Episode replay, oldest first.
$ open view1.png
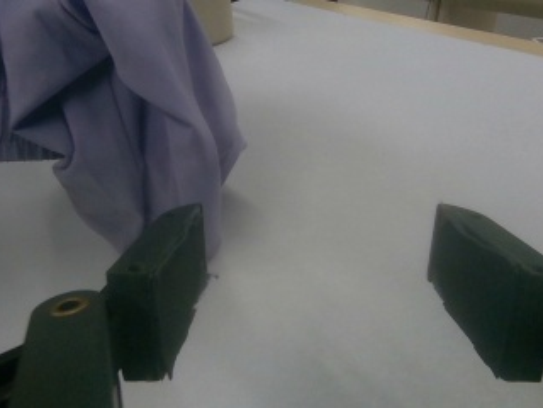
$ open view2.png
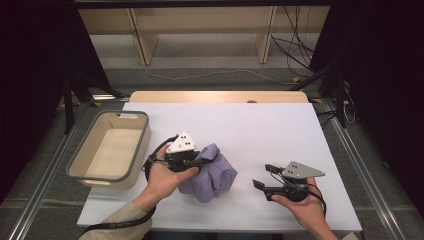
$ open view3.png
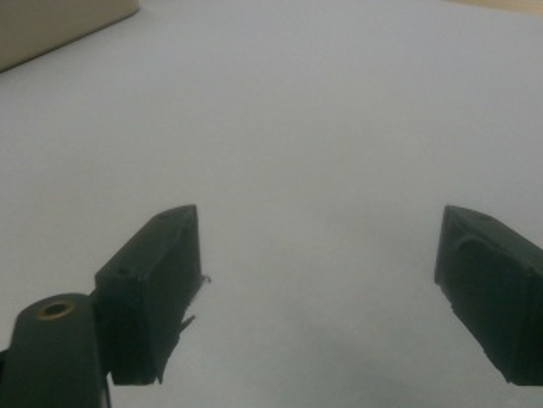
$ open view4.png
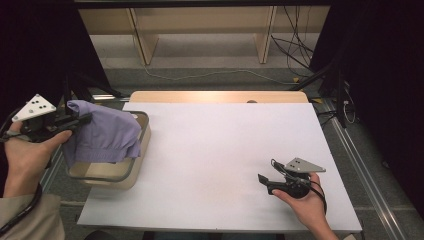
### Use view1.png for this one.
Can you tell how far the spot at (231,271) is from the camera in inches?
Approx. 7.9 inches

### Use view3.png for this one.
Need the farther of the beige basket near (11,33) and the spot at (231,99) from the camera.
The beige basket near (11,33)

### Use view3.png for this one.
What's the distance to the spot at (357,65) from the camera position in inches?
Approx. 11.6 inches

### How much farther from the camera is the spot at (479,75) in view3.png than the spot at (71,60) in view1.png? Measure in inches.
4.3 inches

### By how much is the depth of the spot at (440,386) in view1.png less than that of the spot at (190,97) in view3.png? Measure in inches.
5.9 inches

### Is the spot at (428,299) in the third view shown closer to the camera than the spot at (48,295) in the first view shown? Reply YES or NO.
YES

